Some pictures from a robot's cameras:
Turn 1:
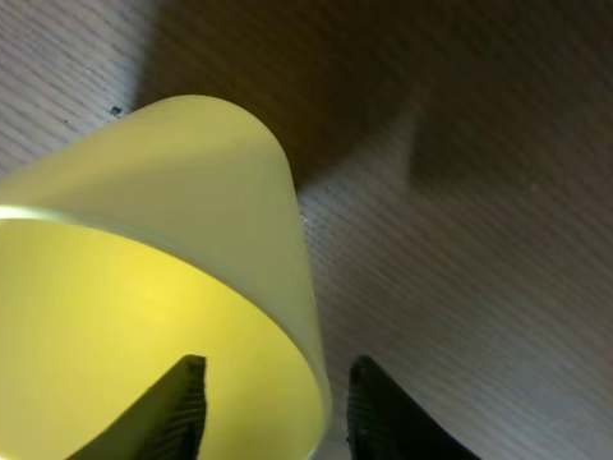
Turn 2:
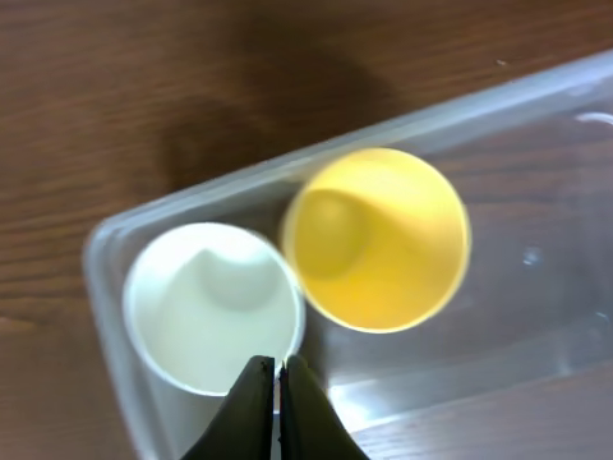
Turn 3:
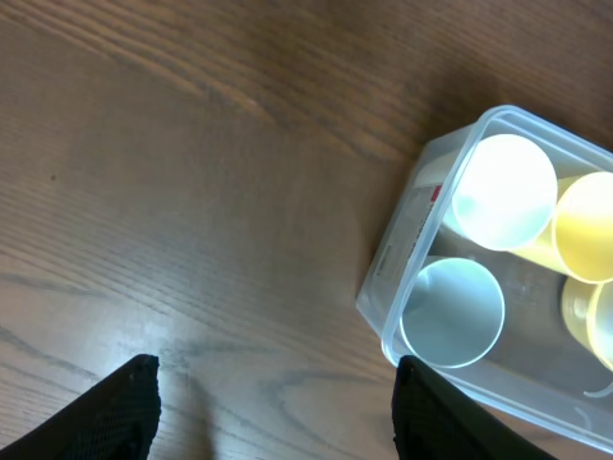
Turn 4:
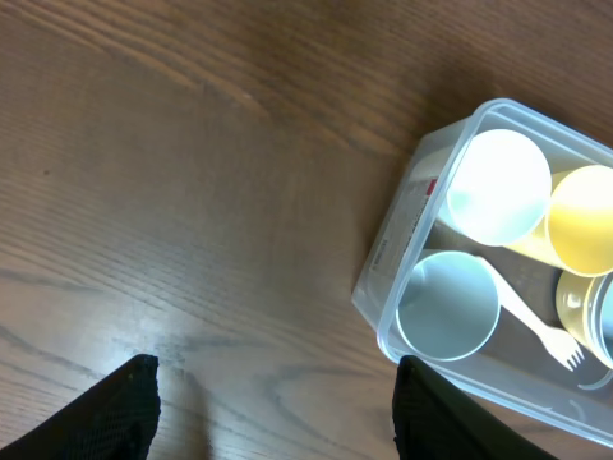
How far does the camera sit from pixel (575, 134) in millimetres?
286
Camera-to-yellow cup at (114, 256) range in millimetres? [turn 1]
117
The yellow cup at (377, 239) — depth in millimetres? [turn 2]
244
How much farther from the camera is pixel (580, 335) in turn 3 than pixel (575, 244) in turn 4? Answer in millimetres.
63
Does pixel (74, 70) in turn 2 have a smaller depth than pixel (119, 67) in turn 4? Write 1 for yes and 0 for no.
1
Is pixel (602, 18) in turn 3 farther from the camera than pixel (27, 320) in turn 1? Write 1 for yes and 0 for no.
1
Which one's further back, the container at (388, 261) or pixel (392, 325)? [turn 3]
container at (388, 261)
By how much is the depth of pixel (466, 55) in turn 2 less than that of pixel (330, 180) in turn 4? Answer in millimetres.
101
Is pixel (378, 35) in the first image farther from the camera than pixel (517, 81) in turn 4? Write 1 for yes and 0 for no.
0
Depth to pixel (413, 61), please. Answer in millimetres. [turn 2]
256
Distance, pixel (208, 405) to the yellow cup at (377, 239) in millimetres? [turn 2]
157
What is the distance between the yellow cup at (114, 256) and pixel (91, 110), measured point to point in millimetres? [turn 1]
47
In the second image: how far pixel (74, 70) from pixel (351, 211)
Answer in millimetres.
197
